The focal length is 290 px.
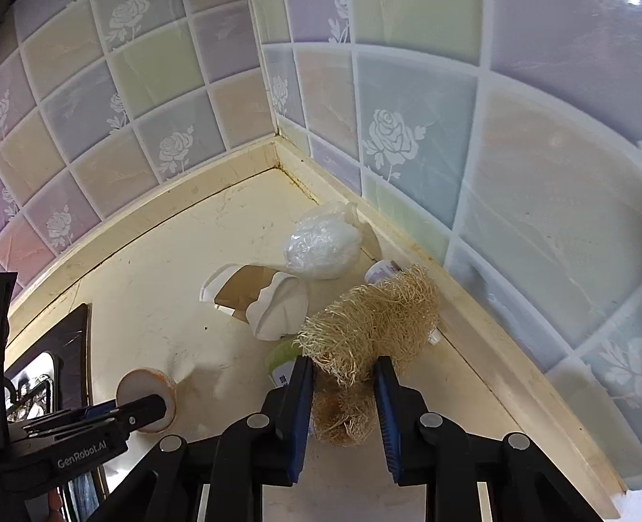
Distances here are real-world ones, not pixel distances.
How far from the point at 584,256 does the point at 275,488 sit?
0.203m

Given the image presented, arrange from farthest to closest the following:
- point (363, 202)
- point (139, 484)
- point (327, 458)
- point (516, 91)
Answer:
point (363, 202), point (327, 458), point (516, 91), point (139, 484)

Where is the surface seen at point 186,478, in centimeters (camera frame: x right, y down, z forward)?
(-3.6, 5.5, 5.4)

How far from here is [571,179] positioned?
0.080 m

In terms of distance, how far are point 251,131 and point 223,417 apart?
0.326 m

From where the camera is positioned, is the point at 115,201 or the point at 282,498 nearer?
the point at 282,498

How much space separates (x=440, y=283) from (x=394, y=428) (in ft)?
0.407

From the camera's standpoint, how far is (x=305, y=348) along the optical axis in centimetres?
11.9

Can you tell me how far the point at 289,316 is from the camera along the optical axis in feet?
0.614

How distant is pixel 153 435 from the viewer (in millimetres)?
160

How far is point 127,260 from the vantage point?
285 millimetres

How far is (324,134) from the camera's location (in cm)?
24.8

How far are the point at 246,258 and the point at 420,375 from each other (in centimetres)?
17.2

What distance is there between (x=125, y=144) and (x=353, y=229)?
0.297 metres

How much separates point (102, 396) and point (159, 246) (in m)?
0.167

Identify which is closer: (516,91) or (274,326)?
(516,91)

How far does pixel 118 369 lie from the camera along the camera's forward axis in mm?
199

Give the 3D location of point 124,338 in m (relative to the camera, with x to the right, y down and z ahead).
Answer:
(-0.181, 0.064, 0.218)

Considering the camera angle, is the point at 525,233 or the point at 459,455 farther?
the point at 525,233

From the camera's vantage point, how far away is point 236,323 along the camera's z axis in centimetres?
21.3

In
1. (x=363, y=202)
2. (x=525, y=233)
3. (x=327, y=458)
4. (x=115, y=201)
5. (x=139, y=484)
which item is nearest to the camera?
(x=139, y=484)

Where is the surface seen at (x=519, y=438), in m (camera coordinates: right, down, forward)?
(0.055, 0.047, 0.056)

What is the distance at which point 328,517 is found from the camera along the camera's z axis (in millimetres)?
119
